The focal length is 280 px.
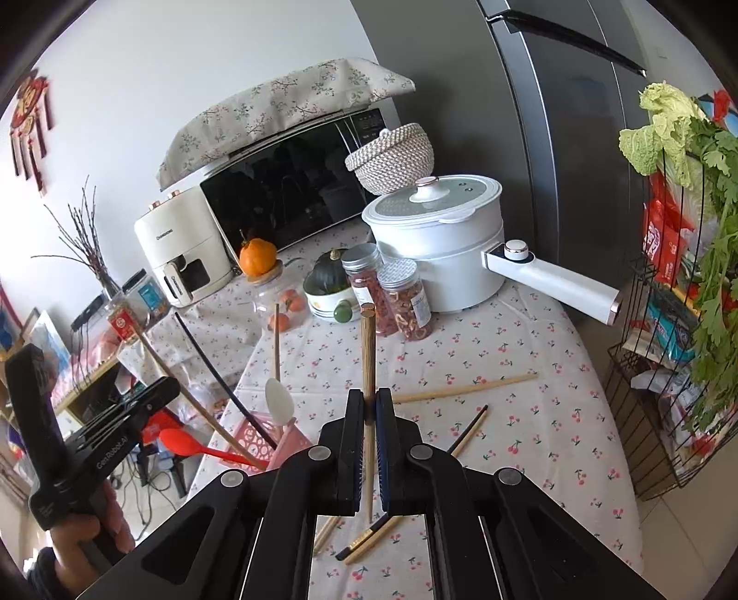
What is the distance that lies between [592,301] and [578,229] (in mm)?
353

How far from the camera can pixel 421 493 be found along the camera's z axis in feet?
0.226

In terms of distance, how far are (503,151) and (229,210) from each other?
2.018 feet

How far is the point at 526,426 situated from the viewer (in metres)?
0.276

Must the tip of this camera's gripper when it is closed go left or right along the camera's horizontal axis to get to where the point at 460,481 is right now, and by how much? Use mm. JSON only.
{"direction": "right", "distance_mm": 23}

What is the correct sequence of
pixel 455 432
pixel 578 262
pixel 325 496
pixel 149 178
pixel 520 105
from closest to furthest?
pixel 325 496 → pixel 455 432 → pixel 520 105 → pixel 578 262 → pixel 149 178

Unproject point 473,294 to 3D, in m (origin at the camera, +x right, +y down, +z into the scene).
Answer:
(0.160, -0.048, 0.425)

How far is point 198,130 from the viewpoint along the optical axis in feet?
1.321

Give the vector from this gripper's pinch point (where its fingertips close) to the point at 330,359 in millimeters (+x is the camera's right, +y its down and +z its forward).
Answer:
(-70, 21, 345)

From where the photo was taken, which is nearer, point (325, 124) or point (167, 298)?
point (325, 124)

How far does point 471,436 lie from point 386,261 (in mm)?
269

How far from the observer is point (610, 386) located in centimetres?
39.8

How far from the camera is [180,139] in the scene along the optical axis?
39.4cm

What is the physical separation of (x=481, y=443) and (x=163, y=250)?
0.781 m

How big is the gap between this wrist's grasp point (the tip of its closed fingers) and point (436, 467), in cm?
5.9

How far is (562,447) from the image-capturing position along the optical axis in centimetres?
23.7

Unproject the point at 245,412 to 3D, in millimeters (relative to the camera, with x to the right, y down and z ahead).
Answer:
(-144, 99, 291)

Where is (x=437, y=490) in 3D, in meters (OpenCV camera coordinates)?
(0.017, 0.043, 0.064)

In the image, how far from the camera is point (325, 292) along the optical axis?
51.9 cm

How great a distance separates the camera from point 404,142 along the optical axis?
0.415m

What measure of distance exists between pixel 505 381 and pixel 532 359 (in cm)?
5.4

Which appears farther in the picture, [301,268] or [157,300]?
[157,300]

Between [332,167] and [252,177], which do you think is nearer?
[252,177]

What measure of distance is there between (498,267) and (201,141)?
607 millimetres

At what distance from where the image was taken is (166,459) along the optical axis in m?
0.658

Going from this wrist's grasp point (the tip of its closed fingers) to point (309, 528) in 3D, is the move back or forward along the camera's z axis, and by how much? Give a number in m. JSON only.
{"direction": "back", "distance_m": 0.071}

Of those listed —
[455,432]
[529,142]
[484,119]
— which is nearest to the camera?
[455,432]
